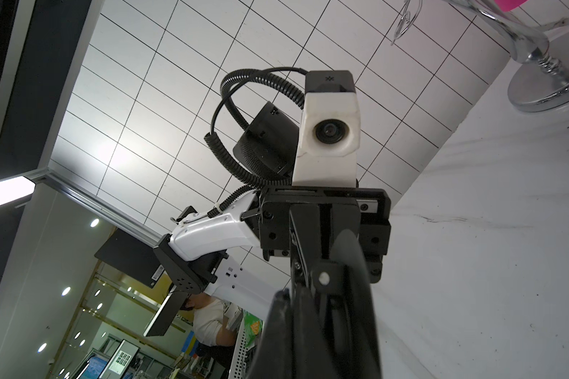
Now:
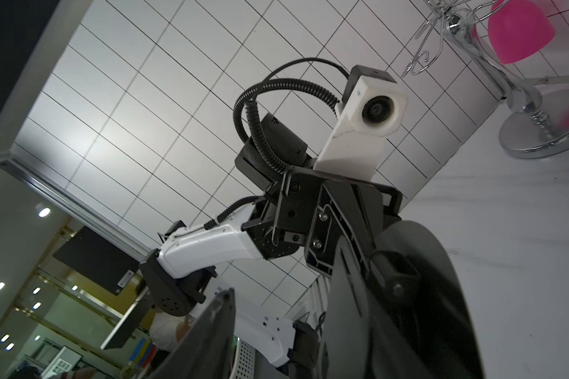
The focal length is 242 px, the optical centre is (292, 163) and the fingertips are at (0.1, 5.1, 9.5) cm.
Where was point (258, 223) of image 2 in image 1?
[255, 214]
